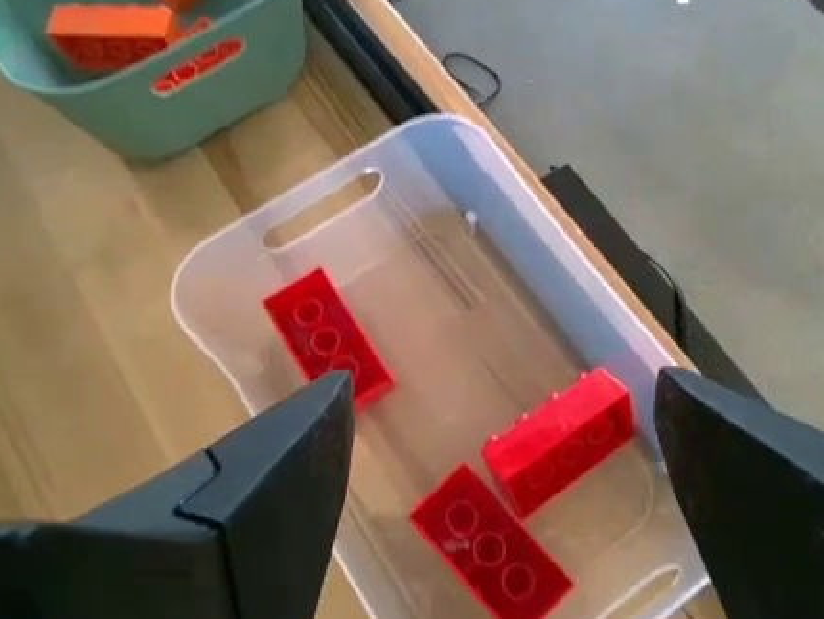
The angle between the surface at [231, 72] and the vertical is 6 degrees.
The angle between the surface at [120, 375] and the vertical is 90 degrees.
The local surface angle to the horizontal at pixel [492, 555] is 9 degrees.
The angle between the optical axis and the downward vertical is 19 degrees.
